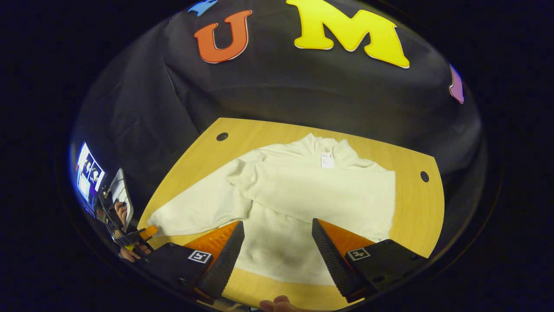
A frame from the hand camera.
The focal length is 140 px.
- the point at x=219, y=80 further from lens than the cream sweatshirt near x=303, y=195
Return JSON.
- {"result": true}
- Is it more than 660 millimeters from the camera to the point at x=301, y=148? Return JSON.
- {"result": false}
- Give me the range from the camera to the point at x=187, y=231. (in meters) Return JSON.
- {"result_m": 0.283}
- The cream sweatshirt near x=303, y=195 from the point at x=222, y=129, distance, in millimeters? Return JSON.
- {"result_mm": 486}
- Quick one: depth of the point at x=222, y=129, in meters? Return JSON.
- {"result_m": 0.596}
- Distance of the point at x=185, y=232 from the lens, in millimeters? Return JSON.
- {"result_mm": 280}
